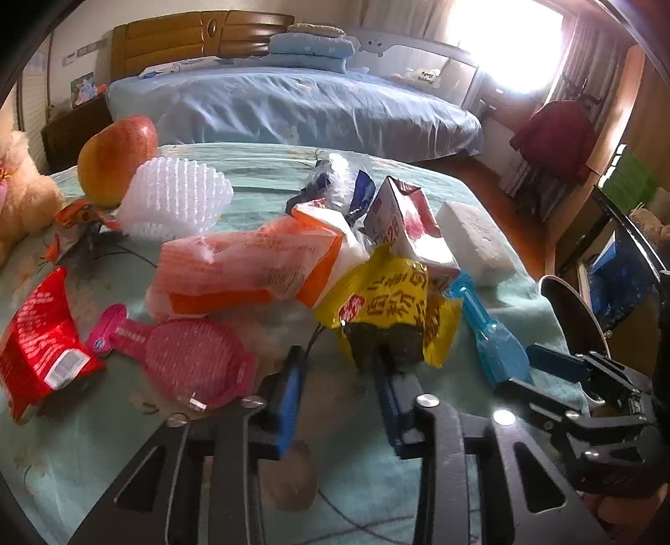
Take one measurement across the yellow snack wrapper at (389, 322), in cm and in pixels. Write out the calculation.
Real size ≈ 5.1 cm
Edges: (354, 360), (428, 282)
Apparent size = √((428 − 354)² + (360 − 282)²) = 108 px
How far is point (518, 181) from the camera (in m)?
1.727
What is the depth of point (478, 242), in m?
0.193
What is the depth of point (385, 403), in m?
0.085
